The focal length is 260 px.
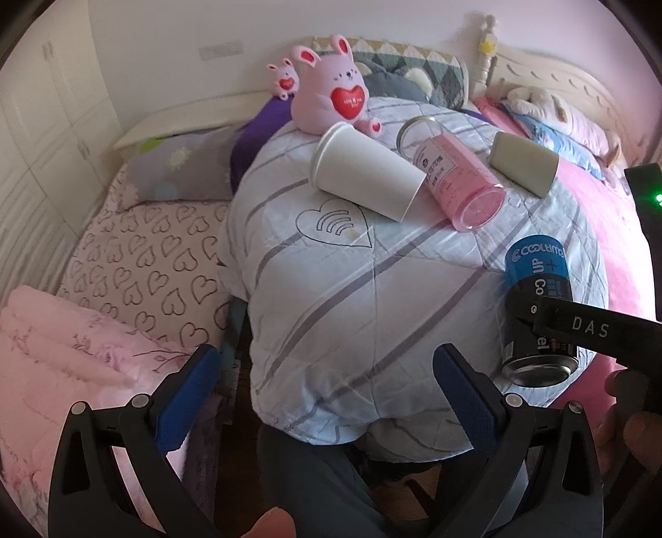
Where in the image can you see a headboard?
[552, 76]

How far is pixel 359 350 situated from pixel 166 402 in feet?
0.458

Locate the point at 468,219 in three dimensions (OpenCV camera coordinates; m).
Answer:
(0.134, -0.048, 0.221)

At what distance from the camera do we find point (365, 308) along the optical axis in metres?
0.190

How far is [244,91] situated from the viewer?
112.3cm

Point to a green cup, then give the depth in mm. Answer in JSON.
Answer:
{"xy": [524, 163], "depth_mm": 265}

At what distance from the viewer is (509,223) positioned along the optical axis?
0.249 metres

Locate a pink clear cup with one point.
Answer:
(452, 177)

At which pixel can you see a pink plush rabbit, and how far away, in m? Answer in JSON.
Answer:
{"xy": [335, 94], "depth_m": 0.281}

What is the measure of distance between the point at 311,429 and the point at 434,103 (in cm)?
114.1

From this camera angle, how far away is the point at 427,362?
17.0 cm

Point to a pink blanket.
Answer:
[60, 364]

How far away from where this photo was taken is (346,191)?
22.4cm

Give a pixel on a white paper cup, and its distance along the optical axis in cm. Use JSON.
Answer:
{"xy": [367, 173], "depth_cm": 20.7}

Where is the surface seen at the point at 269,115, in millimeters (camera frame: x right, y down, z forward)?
(-193, -491, 697)

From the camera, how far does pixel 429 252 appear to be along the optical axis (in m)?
0.218

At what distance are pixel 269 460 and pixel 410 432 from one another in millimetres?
211

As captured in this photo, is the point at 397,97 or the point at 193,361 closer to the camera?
the point at 193,361

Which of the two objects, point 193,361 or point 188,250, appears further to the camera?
point 188,250

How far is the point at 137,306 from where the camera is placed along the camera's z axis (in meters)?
0.640

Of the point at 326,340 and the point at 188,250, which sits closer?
the point at 326,340

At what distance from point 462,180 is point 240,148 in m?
0.610

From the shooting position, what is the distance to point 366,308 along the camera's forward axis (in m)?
0.190
